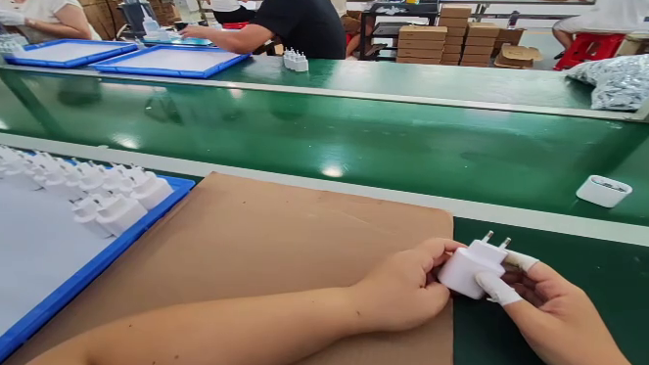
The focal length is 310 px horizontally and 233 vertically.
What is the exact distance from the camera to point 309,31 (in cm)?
94.9

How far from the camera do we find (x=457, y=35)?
234.9 centimetres

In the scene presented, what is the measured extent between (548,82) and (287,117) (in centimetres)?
110.8

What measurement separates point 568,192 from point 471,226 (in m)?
0.29

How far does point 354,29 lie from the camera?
2.63m

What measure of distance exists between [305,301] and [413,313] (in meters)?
0.10

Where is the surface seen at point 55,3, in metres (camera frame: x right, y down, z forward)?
(-1.248, -1.093, 1.283)

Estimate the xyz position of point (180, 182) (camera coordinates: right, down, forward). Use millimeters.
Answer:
(-214, -3, 470)

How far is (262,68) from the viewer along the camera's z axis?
1.03m

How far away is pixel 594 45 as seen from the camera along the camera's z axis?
95.47 inches

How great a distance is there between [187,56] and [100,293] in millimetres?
1129

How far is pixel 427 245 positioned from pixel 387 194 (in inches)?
6.17

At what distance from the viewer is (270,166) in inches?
75.97

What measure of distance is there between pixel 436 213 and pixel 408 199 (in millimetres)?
46

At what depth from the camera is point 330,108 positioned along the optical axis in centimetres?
137.1

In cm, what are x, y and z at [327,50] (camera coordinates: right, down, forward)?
(0.8, -63.4, 101.8)

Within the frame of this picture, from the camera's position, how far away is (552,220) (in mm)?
418

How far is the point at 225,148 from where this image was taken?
1.98 m
